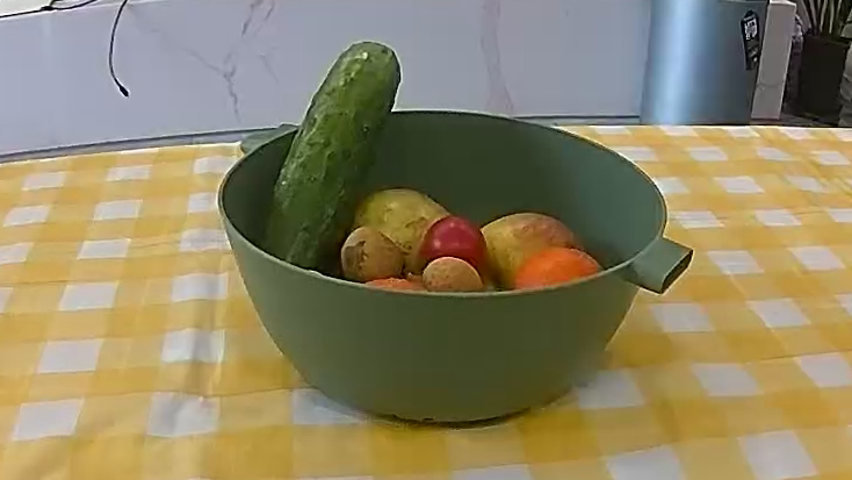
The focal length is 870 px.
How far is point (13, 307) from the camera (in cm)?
44.7
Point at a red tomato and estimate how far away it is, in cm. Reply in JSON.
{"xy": [452, 240], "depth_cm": 37.6}
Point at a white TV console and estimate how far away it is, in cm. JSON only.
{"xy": [141, 61], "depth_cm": 169.2}
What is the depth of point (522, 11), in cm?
174.8
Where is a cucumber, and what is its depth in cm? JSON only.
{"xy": [336, 151], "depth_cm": 39.7}
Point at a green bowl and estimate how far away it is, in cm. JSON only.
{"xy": [442, 350], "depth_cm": 31.5}
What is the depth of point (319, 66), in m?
1.76
